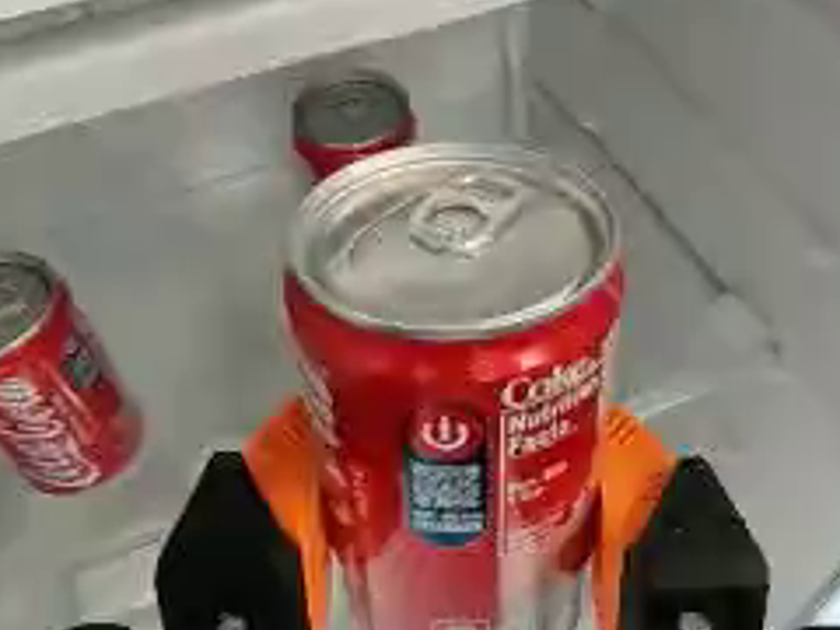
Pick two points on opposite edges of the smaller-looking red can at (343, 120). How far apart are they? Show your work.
Real size ≈ 5.8 cm
Opposite edges: (291, 142), (408, 94)
Size in pixels = sqrt((408 - 291)^2 + (142 - 94)^2) = 126 px
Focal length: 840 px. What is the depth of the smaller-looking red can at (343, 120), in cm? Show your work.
Distance from the camera = focal length * real size / size in pixels = 840 * 5.8 / 126 = 38.7 cm
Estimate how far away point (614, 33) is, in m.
0.445
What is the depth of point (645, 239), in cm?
46.9
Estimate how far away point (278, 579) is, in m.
0.127
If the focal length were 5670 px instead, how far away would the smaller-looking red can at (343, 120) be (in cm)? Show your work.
Distance from the camera = focal length * real size / size in pixels = 5670 * 5.8 / 126 = 261.0 cm
